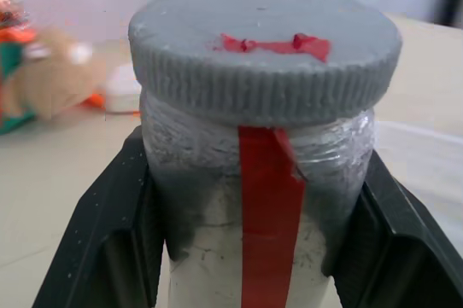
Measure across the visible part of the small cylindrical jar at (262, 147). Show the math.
Actual size ≈ 4.3 cm
Edge pixels: (145, 147), (372, 147)
Size in the image = 372 − 145 = 227 px
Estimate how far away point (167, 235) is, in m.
0.075
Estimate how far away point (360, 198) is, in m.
0.064
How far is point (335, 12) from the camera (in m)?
0.067
